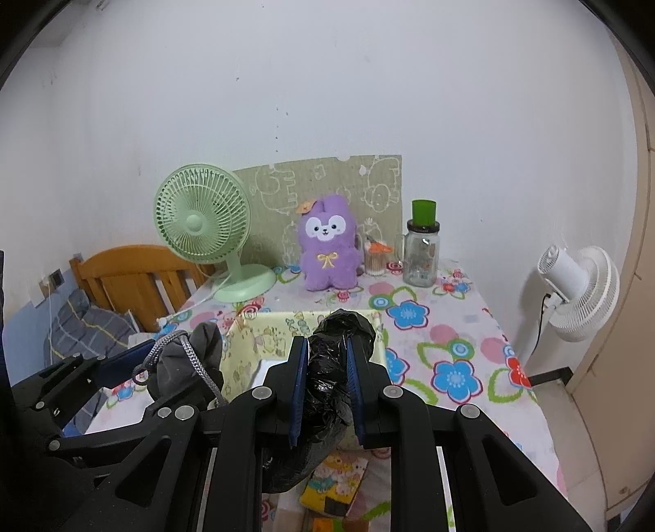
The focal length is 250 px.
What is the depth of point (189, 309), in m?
0.545
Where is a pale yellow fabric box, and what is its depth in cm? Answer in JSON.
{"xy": [246, 348], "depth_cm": 33.5}
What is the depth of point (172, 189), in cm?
39.9
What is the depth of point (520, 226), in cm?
55.3
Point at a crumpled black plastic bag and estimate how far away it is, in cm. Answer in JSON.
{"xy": [332, 360], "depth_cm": 11.4}
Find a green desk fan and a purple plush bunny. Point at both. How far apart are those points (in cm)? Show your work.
Green desk fan: pixel (205, 225), depth ~ 42.9 cm
Purple plush bunny: pixel (328, 246), depth ~ 53.9 cm
Gap across the image ~ 23.4 cm
Depth gap = 53.9 - 42.9 = 11.0 cm
Total distance = sqrt(gap across the image**2 + depth gap**2) = sqrt(23.4**2 + 11.0**2) = 25.9 cm
